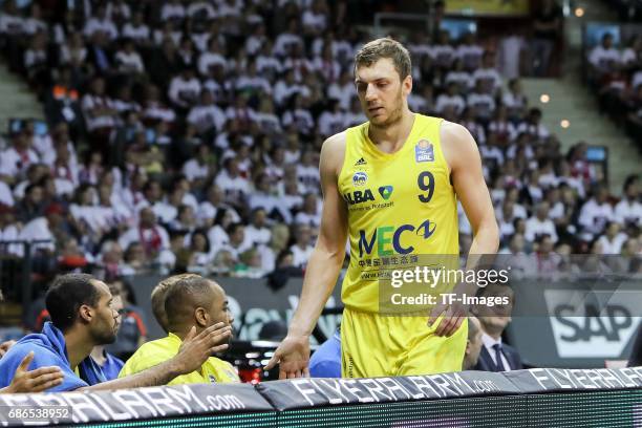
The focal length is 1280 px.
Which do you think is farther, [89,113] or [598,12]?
[598,12]

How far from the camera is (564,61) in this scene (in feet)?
90.8

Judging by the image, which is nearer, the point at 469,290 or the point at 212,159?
the point at 469,290

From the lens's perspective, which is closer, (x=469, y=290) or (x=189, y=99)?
(x=469, y=290)

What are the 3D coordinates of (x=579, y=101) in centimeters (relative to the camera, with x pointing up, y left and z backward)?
(239, -549, -2709)

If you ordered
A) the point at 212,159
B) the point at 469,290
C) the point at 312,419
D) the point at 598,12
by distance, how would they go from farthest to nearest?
the point at 598,12, the point at 212,159, the point at 469,290, the point at 312,419

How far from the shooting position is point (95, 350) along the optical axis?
8281 millimetres

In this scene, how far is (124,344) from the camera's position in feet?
40.9

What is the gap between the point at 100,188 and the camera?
17172mm

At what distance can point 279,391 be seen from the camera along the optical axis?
4.50 meters

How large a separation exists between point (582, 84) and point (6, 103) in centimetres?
1261

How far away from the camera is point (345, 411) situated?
4578 mm

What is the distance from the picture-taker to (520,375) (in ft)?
17.5

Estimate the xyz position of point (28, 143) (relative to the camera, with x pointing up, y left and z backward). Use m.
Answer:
(1.00, 4.11, -17.95)

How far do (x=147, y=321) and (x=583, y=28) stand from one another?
16.2 m

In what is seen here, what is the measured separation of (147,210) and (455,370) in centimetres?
1145

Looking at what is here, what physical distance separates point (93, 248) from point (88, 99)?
4.15m

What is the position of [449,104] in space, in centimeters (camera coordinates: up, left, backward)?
(202, -236, -2345)

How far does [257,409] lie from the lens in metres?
4.35

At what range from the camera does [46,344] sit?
591 centimetres

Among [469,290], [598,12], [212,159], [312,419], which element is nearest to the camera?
[312,419]

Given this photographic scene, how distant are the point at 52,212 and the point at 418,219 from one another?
1101cm

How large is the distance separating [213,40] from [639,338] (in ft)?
51.5
